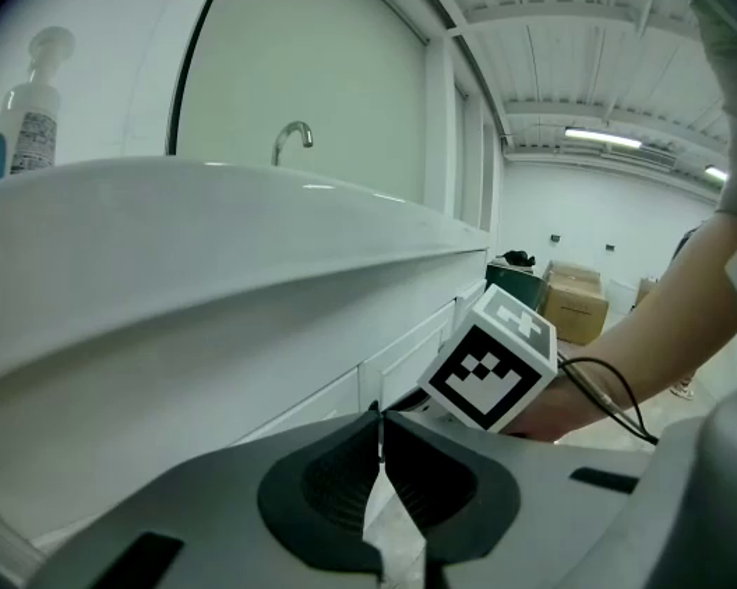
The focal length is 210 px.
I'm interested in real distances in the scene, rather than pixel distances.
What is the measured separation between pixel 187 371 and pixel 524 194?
16.882ft

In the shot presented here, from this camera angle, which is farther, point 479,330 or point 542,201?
point 542,201

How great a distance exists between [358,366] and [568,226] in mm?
5106

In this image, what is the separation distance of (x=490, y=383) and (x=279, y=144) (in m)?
0.619

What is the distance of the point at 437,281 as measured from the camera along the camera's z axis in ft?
1.064

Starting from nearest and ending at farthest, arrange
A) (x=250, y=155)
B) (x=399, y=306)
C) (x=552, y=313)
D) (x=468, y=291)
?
1. (x=399, y=306)
2. (x=468, y=291)
3. (x=250, y=155)
4. (x=552, y=313)

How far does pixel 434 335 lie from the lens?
34.5 cm

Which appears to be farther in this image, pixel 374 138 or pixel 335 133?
pixel 374 138

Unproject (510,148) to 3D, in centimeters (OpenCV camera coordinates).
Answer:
(264.7, -287.6, 316.3)

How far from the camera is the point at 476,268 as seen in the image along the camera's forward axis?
1.769ft

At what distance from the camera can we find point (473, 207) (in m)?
2.229

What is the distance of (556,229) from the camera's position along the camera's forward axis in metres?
3.275

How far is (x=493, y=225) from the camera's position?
3125 mm

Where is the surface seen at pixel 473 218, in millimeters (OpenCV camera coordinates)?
(1225, -918, 2267)

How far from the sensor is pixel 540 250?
3.550 m

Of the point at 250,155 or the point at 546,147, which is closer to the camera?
the point at 250,155

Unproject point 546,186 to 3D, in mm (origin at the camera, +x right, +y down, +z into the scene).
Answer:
(3474, -2246, 3190)

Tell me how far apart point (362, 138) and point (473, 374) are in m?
1.188

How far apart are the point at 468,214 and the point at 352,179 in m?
1.857

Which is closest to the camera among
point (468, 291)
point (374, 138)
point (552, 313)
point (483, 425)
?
point (483, 425)

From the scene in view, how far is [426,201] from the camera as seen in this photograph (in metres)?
1.563

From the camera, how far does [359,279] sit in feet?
0.601

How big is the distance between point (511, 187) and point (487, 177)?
152.5 centimetres
